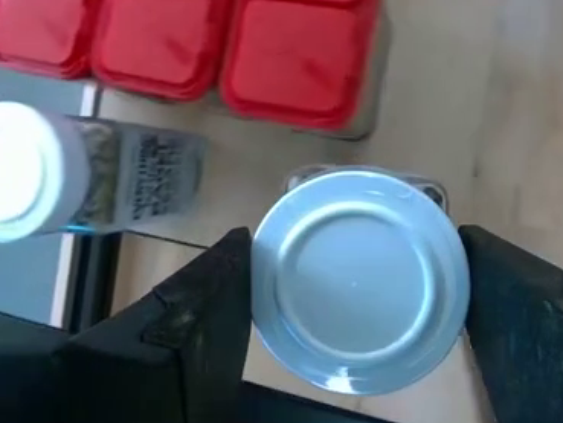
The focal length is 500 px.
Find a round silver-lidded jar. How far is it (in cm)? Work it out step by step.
Location: (360, 281)
Edge pixels: (360, 168), (360, 393)
Size in pixels = 393 − 168 = 225 px
Actual size ≈ 4.2 cm
Distance = focal length × actual size ÷ size in pixels = 500 × 4.2 ÷ 225 = 9.3 cm
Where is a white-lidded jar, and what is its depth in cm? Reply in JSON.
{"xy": [48, 173], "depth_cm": 14.8}
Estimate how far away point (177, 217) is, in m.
0.234
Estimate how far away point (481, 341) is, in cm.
9.0
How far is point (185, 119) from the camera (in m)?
0.255
